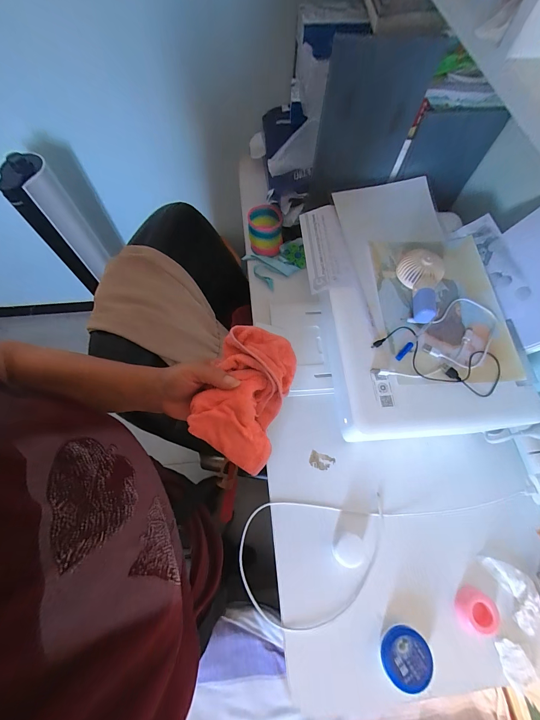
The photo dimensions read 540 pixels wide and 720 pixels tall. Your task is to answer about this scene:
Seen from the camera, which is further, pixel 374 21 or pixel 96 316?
pixel 374 21

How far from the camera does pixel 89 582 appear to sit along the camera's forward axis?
19.5cm

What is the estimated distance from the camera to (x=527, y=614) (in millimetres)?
488

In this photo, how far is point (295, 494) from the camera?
1.833 ft

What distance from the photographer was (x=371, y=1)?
0.60m

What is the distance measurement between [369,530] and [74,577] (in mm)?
480

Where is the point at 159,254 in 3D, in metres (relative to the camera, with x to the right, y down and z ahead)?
(-0.199, -0.190, 0.548)

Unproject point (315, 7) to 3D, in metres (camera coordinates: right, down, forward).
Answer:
(0.112, -0.865, 0.744)

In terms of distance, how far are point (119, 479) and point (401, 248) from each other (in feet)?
1.95

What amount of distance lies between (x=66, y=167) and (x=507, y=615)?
1545mm

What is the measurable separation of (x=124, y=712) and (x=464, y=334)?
1.952 feet

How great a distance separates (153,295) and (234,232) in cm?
74.4

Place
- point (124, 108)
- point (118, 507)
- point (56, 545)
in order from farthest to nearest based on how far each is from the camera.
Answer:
1. point (124, 108)
2. point (118, 507)
3. point (56, 545)

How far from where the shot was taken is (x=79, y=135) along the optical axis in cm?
87.4

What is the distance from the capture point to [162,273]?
532 mm

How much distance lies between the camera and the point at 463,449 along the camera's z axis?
59.3cm

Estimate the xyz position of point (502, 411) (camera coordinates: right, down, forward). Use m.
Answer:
(0.363, 0.080, 0.475)

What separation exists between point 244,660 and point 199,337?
752 mm

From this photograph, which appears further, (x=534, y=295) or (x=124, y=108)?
(x=124, y=108)

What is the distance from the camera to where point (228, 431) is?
1.055 feet

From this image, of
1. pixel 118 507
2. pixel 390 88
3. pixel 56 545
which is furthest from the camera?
pixel 390 88

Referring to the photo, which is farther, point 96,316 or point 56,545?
point 96,316

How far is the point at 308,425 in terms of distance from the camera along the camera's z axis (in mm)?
612
